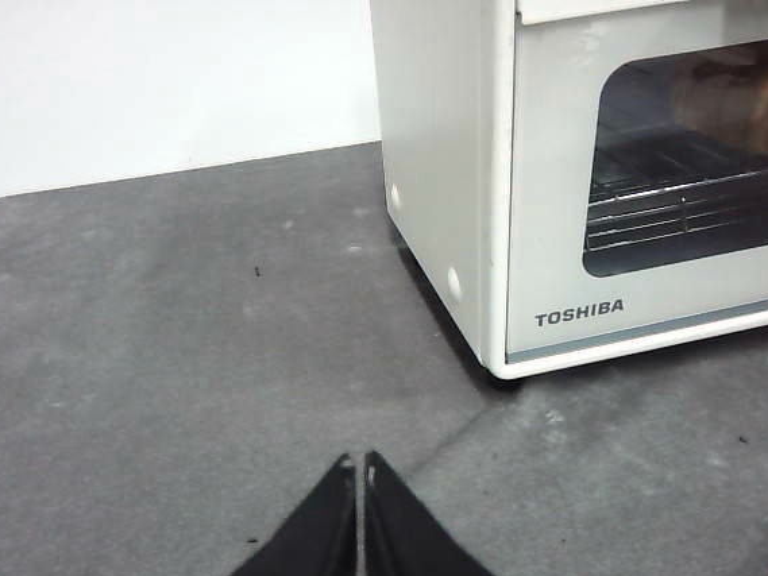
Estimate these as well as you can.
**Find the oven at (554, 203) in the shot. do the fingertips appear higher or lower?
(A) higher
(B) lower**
B

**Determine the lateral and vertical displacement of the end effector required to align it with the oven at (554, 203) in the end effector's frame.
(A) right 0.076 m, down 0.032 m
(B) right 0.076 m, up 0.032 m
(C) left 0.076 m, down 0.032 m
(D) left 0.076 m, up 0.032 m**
B

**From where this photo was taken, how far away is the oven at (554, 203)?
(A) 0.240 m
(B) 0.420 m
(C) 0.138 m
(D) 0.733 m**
A

